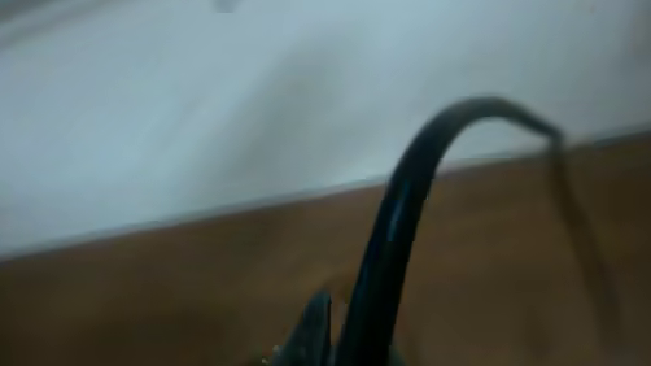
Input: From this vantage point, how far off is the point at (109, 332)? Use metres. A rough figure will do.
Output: 0.65 m
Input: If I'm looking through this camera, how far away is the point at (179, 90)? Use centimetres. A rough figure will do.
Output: 46 cm
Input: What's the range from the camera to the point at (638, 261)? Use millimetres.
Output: 440 mm
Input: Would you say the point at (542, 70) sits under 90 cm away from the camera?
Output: yes
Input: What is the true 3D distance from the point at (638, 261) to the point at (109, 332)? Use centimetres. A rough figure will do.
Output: 70 cm
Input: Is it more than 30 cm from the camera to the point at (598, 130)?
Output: yes
